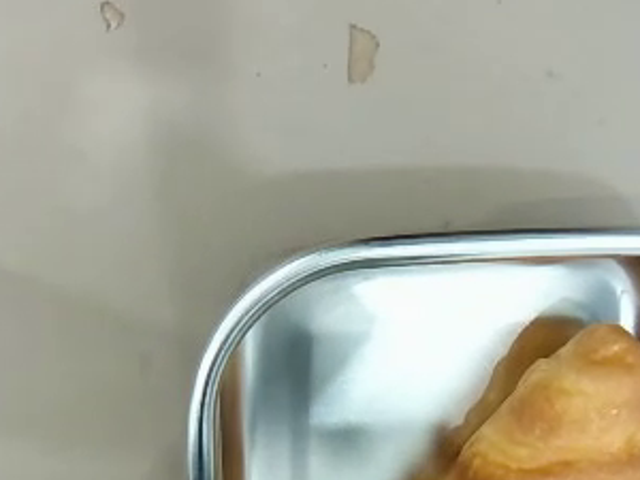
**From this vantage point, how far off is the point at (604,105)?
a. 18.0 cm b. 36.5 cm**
a. 18.0 cm

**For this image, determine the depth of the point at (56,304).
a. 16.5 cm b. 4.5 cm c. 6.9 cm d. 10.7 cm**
a. 16.5 cm

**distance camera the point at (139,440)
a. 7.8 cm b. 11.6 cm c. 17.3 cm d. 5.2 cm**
c. 17.3 cm

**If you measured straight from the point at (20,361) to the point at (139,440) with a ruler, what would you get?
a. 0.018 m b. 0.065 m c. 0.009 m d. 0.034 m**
d. 0.034 m

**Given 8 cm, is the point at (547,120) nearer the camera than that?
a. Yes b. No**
b. No

